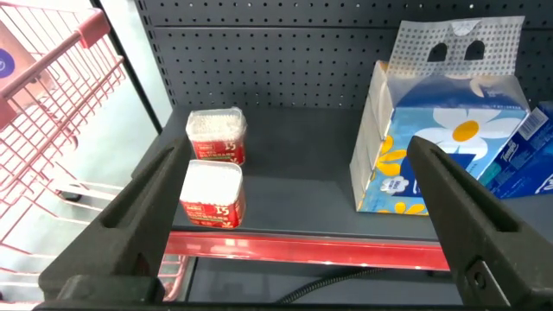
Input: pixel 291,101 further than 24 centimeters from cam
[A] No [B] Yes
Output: B
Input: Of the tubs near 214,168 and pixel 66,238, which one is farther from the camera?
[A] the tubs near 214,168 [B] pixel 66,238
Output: B
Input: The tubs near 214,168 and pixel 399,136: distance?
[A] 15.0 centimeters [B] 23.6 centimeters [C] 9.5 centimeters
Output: B
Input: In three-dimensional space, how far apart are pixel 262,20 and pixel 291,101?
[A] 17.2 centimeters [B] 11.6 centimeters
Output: A
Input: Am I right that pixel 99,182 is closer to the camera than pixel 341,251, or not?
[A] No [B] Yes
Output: A
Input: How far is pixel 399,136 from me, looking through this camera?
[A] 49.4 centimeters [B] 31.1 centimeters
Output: B
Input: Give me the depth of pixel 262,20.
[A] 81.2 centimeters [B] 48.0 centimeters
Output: B
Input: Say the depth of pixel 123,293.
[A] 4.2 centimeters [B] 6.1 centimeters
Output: B
